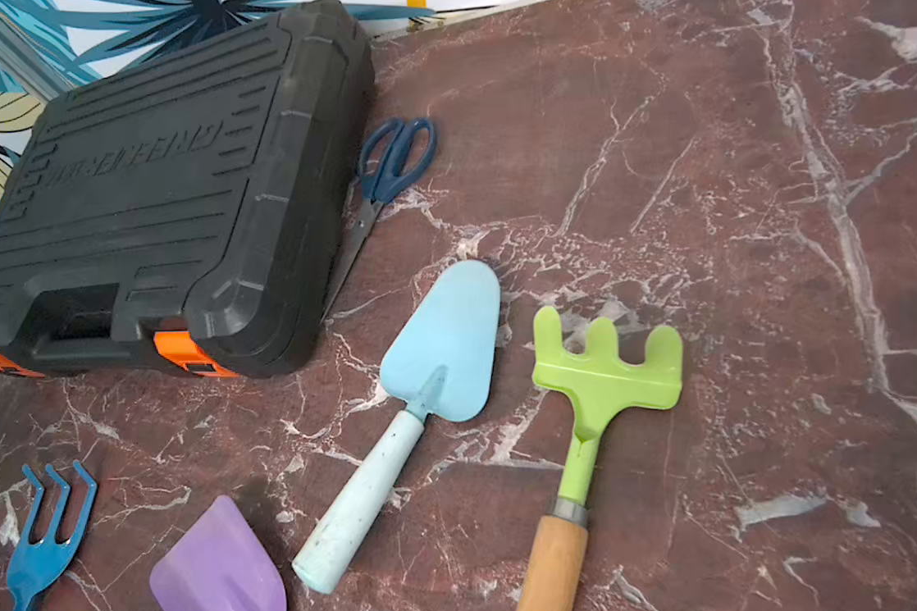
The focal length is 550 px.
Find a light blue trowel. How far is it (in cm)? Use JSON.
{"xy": [436, 364], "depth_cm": 33.3}
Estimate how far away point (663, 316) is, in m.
0.295
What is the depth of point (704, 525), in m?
0.252
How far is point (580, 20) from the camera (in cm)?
40.2
